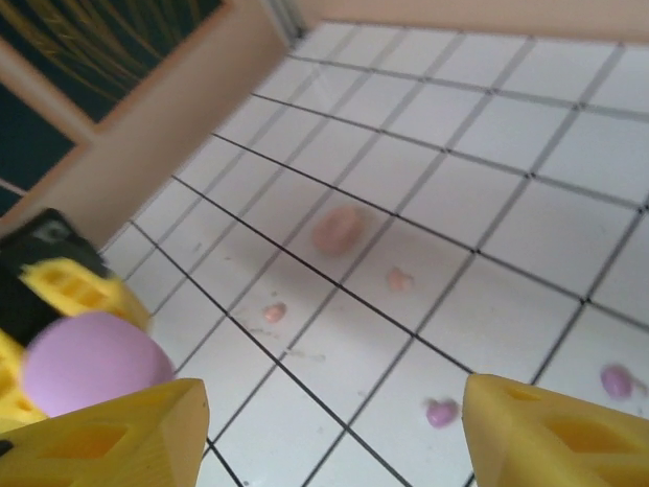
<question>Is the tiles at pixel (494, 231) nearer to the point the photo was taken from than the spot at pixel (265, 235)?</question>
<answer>Yep.</answer>
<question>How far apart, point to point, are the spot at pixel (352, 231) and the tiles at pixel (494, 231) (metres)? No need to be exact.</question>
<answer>Approximately 0.14 metres.</answer>
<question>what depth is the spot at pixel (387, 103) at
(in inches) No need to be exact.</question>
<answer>Approximately 22 inches.</answer>
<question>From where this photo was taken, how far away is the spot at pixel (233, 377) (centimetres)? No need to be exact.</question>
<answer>Approximately 43 centimetres.</answer>
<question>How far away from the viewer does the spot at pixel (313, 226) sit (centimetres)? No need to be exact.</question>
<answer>Approximately 50 centimetres.</answer>
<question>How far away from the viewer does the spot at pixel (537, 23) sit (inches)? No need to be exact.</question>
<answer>Approximately 20 inches.</answer>
